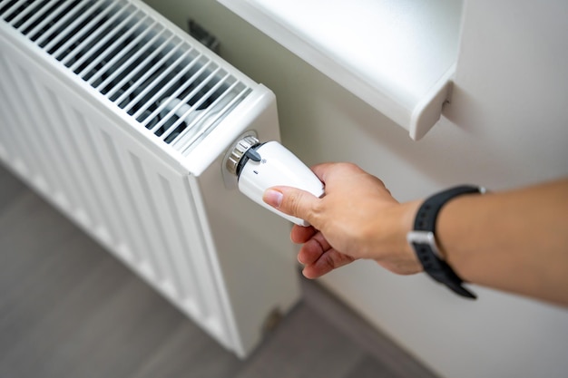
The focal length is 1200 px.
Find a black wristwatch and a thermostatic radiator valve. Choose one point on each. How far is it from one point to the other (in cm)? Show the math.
Black wristwatch: pixel (429, 243), depth ≈ 85.5 cm
Thermostatic radiator valve: pixel (269, 171), depth ≈ 100.5 cm
Gap in the image plane ≈ 12.7 cm
Depth gap = 100.5 - 85.5 = 15.0 cm
Total distance = √(gap in the image plane² + depth gap²) = √(12.7² + 15.0²) = 19.7 cm
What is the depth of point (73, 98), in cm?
107.8
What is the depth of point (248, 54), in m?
1.121
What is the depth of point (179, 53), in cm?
107.4
